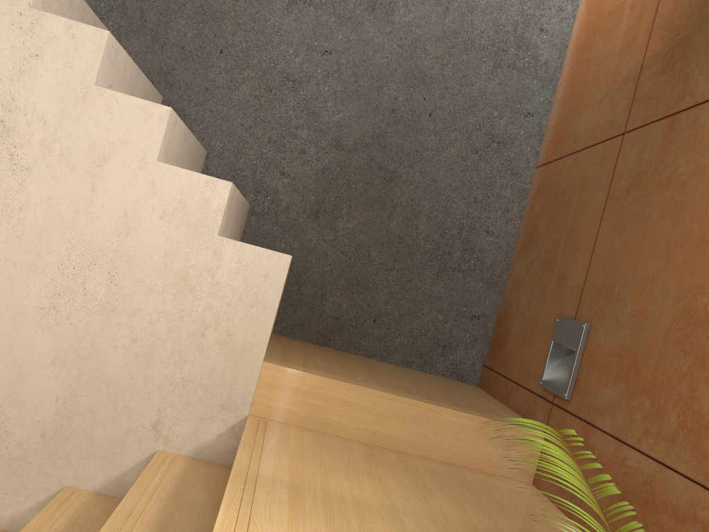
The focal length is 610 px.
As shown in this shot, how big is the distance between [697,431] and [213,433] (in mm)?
1394

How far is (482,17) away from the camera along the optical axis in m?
2.90

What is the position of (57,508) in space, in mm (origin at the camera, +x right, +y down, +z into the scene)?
(-877, 714, 1811)

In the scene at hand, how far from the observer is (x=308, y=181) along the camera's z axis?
2.83 metres

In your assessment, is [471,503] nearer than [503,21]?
Yes

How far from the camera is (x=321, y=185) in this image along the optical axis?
112 inches

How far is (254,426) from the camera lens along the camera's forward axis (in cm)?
190

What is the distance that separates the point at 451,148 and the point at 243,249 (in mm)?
1303

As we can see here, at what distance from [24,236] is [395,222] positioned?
154cm

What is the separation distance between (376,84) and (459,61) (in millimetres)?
411

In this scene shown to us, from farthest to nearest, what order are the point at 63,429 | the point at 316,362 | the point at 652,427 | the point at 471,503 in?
the point at 316,362
the point at 63,429
the point at 471,503
the point at 652,427

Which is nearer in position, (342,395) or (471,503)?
(471,503)

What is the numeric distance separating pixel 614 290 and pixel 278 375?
3.63ft

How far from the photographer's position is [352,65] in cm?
284

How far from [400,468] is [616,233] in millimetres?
1029

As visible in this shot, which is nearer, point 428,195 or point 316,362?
point 316,362

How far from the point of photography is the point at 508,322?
2738mm

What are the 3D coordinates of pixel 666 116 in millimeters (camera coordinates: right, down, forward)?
(965, -462, 1900)

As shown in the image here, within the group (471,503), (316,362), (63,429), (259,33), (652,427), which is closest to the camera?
(652,427)

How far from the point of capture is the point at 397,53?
2.86 meters

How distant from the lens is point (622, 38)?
237 cm

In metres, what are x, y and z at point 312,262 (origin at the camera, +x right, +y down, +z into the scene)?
(-0.19, -0.01, 2.83)

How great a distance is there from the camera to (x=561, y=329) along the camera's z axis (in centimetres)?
217
